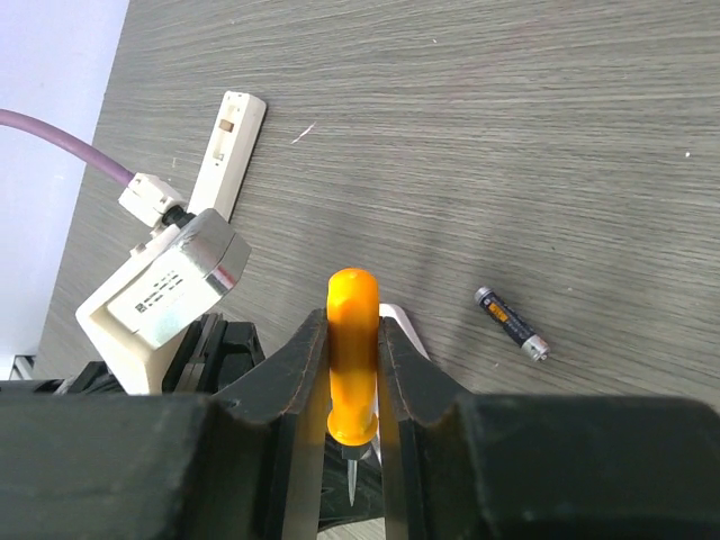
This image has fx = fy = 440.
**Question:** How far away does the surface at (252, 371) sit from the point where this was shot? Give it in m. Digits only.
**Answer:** 0.093

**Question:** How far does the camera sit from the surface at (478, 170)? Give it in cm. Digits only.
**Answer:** 23.4

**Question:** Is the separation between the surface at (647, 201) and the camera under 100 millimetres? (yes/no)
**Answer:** No

